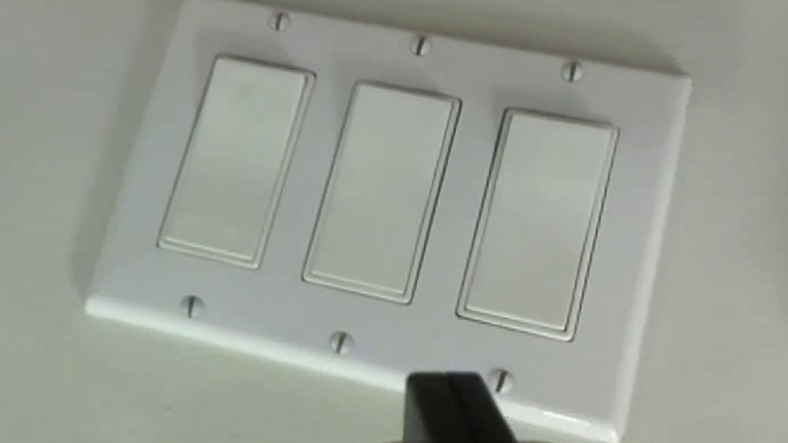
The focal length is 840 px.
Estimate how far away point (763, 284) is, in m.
0.244
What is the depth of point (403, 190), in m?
0.256
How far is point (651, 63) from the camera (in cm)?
25.8
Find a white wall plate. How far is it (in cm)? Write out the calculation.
Pixel: (392, 206)
Endpoints: (130, 159), (656, 261)
Apparent size = sqrt((656 - 130)^2 + (261 - 159)^2) = 536 px
Real size ≈ 16.2 cm
Distance = focal length * real size / apparent size = 840 * 16.2 / 536 = 25.4 cm
